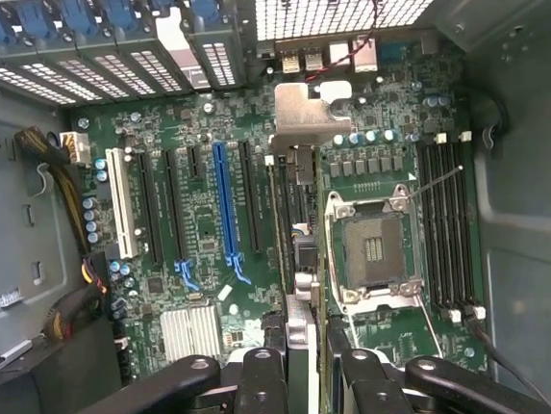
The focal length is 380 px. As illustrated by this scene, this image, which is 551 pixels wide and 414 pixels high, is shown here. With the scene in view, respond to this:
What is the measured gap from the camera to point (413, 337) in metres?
0.315

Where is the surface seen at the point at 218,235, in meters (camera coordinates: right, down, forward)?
(-0.046, 0.023, 0.309)

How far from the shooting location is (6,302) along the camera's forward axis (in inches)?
8.56

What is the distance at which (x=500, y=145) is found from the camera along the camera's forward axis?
0.280 metres

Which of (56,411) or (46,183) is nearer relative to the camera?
(56,411)

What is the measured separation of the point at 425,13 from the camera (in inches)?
9.90

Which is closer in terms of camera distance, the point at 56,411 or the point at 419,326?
the point at 56,411

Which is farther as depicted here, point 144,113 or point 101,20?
point 144,113

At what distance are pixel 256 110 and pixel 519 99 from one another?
0.188 m

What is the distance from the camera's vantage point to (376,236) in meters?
0.309

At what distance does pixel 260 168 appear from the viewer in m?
0.307

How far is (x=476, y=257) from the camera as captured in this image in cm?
31.4

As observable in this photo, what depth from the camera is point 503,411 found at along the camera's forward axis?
82mm

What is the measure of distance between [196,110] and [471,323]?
28.2cm

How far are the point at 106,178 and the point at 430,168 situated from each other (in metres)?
0.260

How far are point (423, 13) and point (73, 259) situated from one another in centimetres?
30.9

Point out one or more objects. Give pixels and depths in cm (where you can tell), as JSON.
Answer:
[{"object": "cpu socket", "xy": [373, 247], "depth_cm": 31.0}, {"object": "gpu", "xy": [300, 227]}]

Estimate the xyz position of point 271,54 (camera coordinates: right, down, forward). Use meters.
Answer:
(-0.003, -0.112, 0.279)
